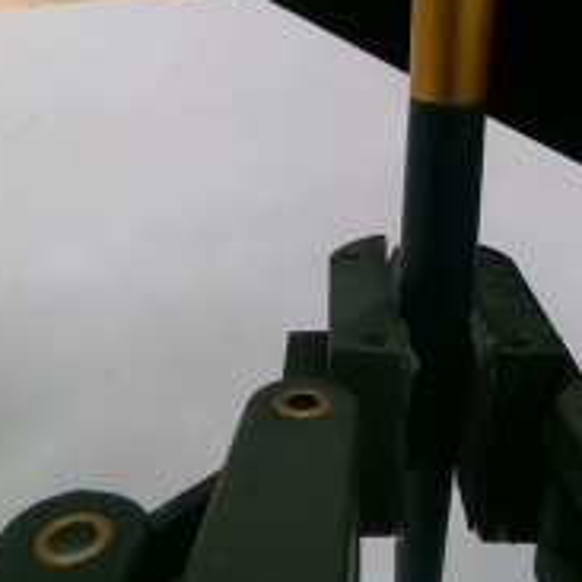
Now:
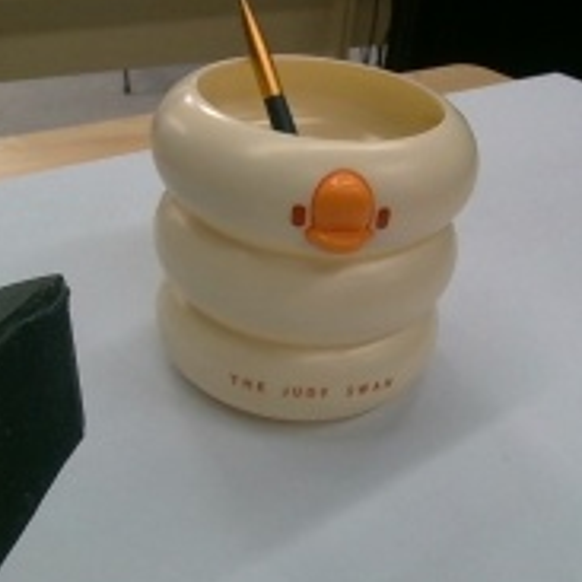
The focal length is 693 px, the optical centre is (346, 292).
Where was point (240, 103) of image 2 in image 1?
out of view
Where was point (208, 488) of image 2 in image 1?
out of view
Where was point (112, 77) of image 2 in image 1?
out of view
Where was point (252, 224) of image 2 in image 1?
out of view
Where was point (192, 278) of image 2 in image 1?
out of view
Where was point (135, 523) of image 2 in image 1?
out of view
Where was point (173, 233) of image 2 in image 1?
out of view
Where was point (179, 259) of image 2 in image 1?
out of view
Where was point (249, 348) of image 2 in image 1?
out of view
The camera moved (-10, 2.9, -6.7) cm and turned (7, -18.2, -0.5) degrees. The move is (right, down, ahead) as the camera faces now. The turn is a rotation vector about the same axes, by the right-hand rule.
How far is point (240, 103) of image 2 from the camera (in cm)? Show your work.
Same point in image 1: out of view, so can't triangulate
Depth by eye ~ 24.0 cm
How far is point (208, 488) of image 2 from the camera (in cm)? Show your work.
Same point in image 1: out of view, so can't triangulate
Depth by eye ~ 21.3 cm
